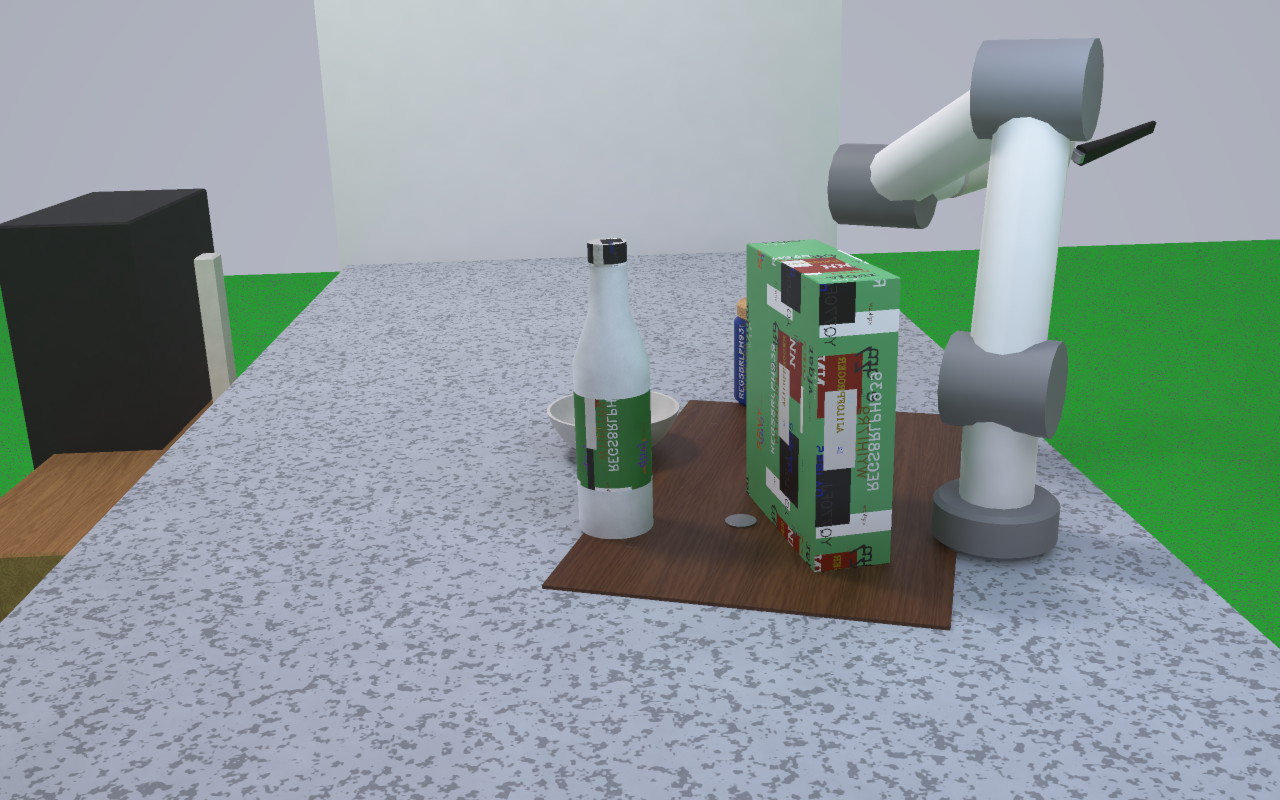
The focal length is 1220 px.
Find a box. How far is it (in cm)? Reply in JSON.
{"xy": [822, 399], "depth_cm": 85.4}
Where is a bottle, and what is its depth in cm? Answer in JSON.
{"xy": [612, 404], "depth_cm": 92.8}
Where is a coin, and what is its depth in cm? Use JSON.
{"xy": [740, 521], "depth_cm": 98.3}
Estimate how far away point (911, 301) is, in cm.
462.9
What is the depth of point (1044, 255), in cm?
87.2
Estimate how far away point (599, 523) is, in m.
0.960
